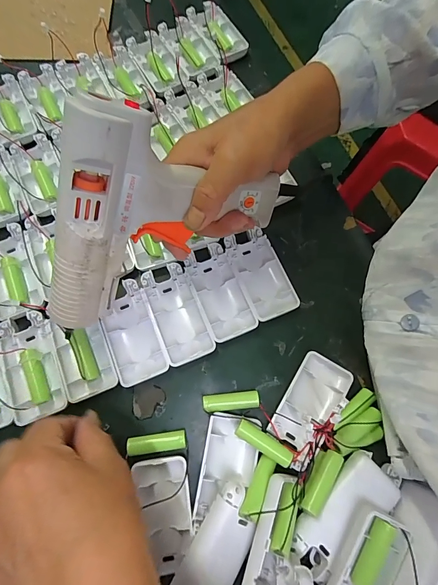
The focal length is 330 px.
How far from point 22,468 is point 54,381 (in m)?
0.13

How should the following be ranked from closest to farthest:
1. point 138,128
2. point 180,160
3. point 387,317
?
point 138,128
point 180,160
point 387,317

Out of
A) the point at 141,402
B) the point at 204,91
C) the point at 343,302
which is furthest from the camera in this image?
the point at 204,91

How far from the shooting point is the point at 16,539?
0.16m

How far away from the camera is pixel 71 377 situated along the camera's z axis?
295 millimetres

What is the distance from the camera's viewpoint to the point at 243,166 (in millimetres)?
228

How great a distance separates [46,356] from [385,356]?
0.29 m

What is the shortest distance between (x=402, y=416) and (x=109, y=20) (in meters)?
0.55

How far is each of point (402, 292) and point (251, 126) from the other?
0.17 metres

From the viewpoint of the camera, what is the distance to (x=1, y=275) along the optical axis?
318mm

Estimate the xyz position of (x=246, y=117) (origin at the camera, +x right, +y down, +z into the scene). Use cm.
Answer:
(1.9, -12.2, 23.2)

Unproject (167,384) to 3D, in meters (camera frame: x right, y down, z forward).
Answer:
(-0.048, 0.085, 0.306)

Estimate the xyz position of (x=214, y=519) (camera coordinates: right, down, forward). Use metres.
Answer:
(-0.003, 0.174, 0.254)

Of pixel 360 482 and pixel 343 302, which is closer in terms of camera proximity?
pixel 360 482

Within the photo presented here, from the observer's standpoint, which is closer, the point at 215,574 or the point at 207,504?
the point at 215,574

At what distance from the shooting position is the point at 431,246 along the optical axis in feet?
0.79

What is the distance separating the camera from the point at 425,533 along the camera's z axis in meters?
0.24

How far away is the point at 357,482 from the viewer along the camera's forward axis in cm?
26.2

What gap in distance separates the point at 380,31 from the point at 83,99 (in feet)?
0.74

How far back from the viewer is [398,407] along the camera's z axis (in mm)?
234

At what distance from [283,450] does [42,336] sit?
0.24 meters

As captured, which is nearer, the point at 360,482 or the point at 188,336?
the point at 360,482

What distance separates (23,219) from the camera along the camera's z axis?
0.33m
